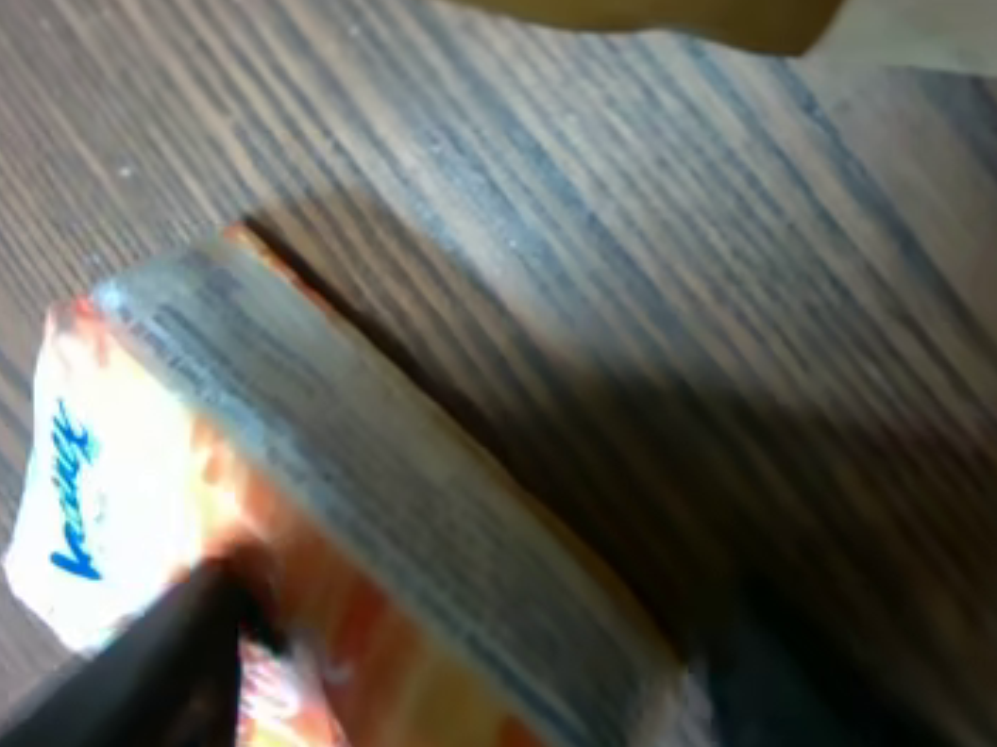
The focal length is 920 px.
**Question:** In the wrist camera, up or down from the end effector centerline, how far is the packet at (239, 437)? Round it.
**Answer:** 2 centimeters up

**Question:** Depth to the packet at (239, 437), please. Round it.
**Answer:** 9 centimeters

